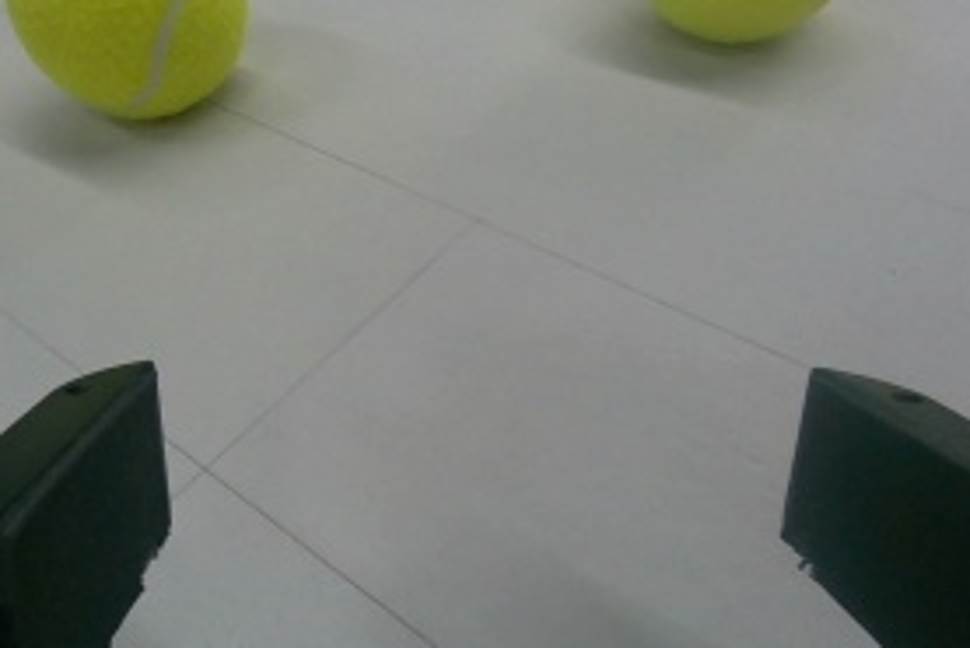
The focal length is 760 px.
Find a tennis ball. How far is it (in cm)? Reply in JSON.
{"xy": [124, 12], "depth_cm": 19.1}
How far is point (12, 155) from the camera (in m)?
0.227
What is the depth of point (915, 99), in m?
0.219
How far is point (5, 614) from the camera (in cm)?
6.2
